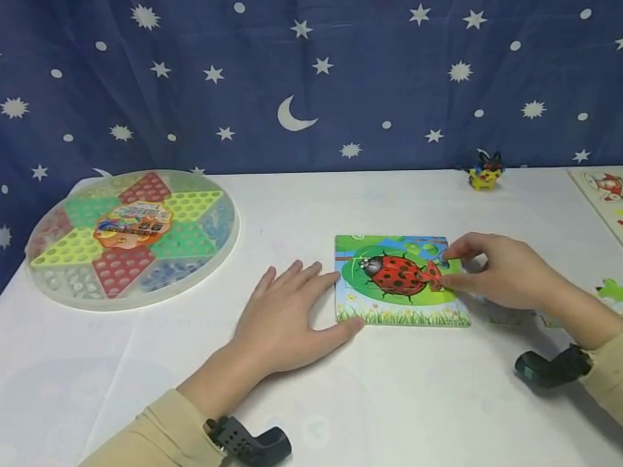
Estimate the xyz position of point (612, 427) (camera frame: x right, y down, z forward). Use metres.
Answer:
(0.269, 0.192, 0.427)

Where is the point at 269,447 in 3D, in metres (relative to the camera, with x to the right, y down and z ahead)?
(-0.035, 0.196, 0.383)

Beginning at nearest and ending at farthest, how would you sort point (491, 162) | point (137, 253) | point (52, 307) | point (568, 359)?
1. point (568, 359)
2. point (52, 307)
3. point (137, 253)
4. point (491, 162)

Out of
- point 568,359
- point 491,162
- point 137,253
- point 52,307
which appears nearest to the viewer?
point 568,359

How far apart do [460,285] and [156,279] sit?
1.171ft

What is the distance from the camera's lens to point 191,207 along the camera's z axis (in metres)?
0.633

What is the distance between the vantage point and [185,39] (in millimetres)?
544

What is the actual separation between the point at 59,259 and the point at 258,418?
1.106 ft

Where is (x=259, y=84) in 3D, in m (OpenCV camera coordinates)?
(-0.073, -0.233, 0.603)

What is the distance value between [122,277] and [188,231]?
109 millimetres

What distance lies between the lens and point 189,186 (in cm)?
66.8

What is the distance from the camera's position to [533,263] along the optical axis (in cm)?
45.8

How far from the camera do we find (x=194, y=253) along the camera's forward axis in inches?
22.41

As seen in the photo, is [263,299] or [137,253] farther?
[137,253]

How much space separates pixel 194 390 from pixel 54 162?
489mm

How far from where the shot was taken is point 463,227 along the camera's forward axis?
0.627 meters

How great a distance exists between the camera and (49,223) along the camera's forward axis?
0.616 m

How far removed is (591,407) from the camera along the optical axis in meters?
0.439

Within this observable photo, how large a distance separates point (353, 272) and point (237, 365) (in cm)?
20.4

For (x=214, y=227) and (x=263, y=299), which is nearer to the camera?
(x=263, y=299)

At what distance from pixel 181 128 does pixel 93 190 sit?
6.98 inches

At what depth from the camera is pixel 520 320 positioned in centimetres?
51.2
